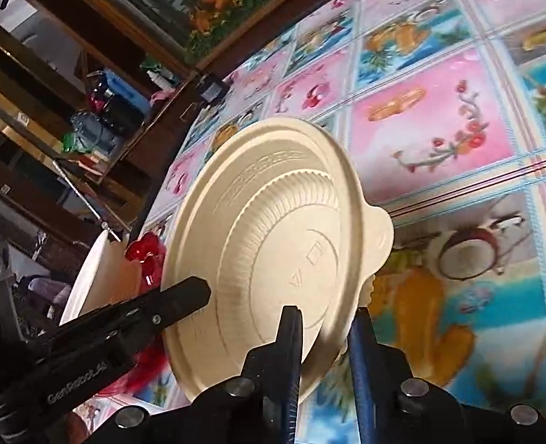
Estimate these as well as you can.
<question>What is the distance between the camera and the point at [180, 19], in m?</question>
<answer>1.442 m.</answer>
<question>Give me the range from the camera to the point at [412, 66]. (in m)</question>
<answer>0.286 m.</answer>
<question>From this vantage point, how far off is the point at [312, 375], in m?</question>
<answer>0.114 m.</answer>
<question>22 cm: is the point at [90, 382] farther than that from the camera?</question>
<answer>No.</answer>
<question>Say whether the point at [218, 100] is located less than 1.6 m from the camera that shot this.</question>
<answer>Yes.</answer>
